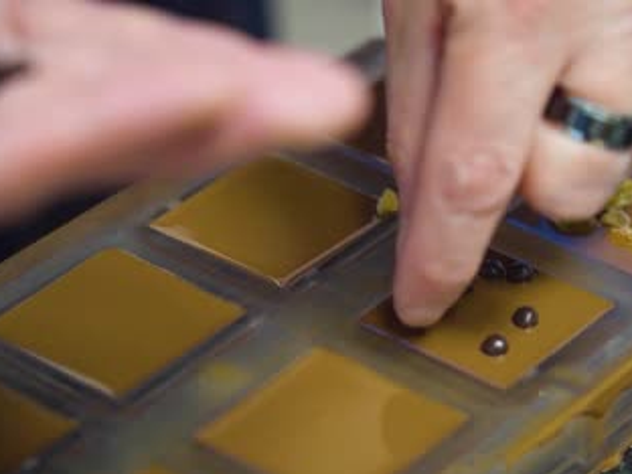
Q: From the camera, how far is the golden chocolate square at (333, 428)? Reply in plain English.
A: Its depth is about 49.2 centimetres.
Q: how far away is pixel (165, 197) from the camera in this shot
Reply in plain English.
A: The depth is 56.4 centimetres.
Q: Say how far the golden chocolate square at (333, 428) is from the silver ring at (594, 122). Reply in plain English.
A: ~8.6 centimetres
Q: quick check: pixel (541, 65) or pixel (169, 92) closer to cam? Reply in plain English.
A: Pixel (169, 92), I think.
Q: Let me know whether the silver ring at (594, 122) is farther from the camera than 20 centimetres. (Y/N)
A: Y
